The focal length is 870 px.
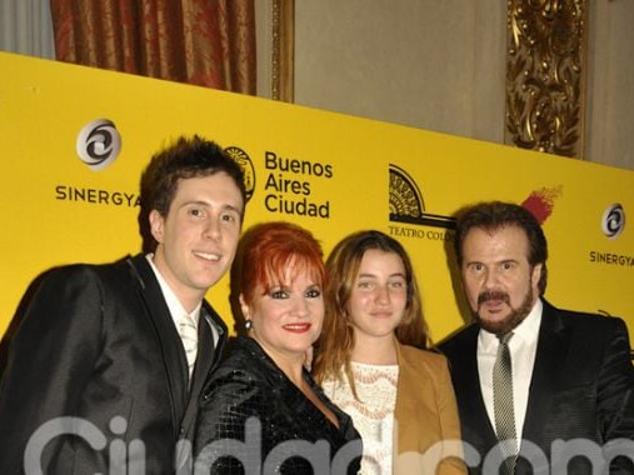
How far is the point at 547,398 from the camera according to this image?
3112 millimetres

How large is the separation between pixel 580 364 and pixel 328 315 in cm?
96

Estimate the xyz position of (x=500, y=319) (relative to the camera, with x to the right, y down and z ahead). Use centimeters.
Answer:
(68, 30, 323)

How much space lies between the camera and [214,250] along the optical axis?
8.19ft

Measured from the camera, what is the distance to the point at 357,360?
2999 mm

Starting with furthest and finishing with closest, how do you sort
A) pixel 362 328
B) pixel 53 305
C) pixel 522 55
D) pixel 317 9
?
pixel 522 55 > pixel 317 9 > pixel 362 328 > pixel 53 305

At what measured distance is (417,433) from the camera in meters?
2.88

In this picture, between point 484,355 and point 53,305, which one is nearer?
point 53,305

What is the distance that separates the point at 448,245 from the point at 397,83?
108cm

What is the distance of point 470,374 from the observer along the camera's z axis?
3.23 m

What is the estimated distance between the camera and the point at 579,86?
18.2 feet

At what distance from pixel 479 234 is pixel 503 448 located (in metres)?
0.80

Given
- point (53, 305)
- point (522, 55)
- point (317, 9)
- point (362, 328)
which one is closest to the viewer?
point (53, 305)

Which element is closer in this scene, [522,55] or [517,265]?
[517,265]

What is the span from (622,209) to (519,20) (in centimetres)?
131

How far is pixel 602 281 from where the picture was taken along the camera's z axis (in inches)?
184

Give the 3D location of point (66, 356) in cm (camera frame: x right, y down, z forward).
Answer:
(-62, 30, 217)

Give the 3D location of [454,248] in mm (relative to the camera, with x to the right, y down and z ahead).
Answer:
(608, 47, 3838)

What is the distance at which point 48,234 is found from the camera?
117 inches

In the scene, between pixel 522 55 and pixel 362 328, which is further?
pixel 522 55

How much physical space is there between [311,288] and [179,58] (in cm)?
170

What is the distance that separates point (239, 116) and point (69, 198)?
2.46ft

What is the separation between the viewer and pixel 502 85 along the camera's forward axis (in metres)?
5.11
